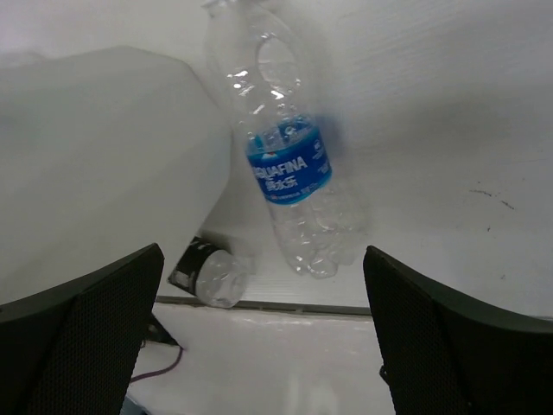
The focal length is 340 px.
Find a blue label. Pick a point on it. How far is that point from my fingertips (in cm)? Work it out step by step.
Where the fingertips would meet: at (262, 250), depth ≈ 14.9 cm
Blue label: at (289, 173), depth ≈ 23.3 cm
Forward = object depth − fingertip depth = 23.3 − 14.9 = 8.4 cm
Right of the fingertips ≈ 1.5 cm
Down from the fingertips ≈ -4.4 cm
Straight-line distance = √(forward² + right² + down²) = √(8.4² + 1.5² + (-4.4)²) = 9.6 cm
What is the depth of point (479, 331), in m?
0.063
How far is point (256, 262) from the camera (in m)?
0.401
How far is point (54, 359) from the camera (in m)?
0.078
